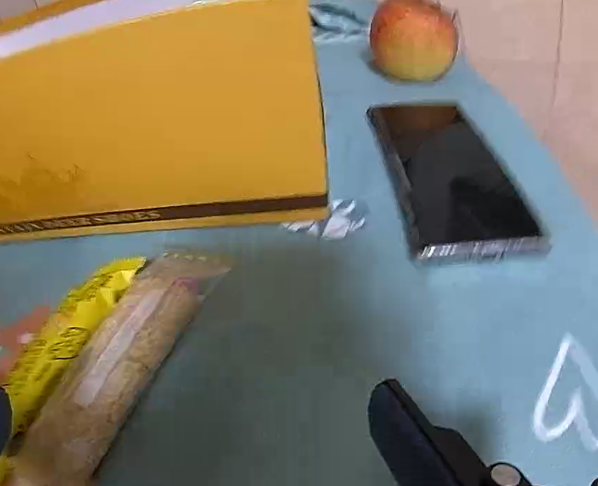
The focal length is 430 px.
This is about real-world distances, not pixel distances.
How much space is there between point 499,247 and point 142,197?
0.184 m

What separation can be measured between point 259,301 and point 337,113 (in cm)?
18.3

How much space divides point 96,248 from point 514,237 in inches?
8.90

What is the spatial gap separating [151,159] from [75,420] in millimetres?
127

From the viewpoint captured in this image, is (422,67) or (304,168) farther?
(422,67)

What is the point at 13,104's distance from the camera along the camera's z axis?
170 mm

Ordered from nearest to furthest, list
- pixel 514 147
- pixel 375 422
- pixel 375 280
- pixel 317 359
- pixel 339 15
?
pixel 375 422 → pixel 317 359 → pixel 375 280 → pixel 514 147 → pixel 339 15

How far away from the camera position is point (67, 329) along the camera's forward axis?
0.166 m

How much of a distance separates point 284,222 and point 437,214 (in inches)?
3.21

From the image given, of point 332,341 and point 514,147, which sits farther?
point 514,147

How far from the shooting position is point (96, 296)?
18.0 cm

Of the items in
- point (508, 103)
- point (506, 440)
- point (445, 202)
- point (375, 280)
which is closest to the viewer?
point (506, 440)

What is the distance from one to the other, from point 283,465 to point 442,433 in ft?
0.242

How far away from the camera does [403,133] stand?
0.277 metres

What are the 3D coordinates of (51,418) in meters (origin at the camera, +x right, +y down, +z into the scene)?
(-0.088, 0.065, 0.130)

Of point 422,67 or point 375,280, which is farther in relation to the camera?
point 422,67

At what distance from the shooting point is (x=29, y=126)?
0.591 ft

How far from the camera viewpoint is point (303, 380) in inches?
6.44

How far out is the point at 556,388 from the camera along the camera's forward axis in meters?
0.148

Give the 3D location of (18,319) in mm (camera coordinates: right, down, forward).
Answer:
(-148, 41, 193)

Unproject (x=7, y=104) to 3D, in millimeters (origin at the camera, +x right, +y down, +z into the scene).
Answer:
(-139, -72, 170)

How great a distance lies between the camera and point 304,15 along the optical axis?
0.510 ft

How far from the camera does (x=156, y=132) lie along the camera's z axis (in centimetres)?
19.0
